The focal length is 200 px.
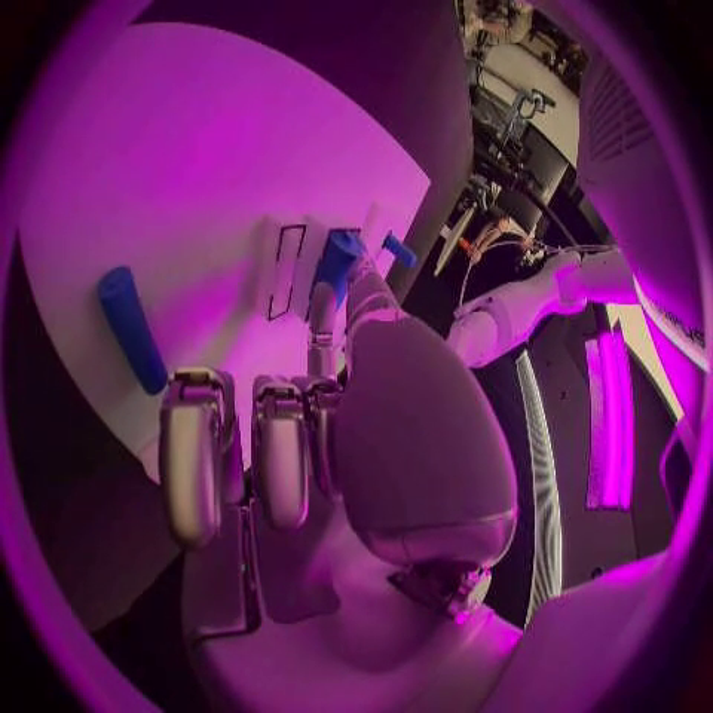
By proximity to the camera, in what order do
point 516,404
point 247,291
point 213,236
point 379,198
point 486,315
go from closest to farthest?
point 213,236 < point 247,291 < point 379,198 < point 486,315 < point 516,404

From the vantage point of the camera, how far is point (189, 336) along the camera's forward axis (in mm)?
90

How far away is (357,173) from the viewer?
0.131m

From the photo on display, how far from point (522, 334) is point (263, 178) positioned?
483mm

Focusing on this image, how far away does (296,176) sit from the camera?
9.4 cm

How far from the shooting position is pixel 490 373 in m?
1.808

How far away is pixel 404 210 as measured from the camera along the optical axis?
24.3 centimetres

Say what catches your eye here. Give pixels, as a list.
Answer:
- blue elongated bar (131,329)

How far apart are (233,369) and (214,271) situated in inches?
2.81

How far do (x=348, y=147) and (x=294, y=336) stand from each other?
14.1 centimetres

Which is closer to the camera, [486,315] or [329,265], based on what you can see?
[329,265]

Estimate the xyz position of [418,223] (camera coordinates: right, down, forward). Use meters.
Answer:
(0.124, -0.199, 0.335)

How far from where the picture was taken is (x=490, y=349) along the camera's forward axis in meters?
0.341

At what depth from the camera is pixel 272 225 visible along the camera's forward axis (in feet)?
0.333

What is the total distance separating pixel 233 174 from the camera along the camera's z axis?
0.218 feet

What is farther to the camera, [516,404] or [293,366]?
[516,404]

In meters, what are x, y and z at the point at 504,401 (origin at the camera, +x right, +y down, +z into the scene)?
(1.554, 0.383, 1.680)

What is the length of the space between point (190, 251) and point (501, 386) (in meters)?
2.424
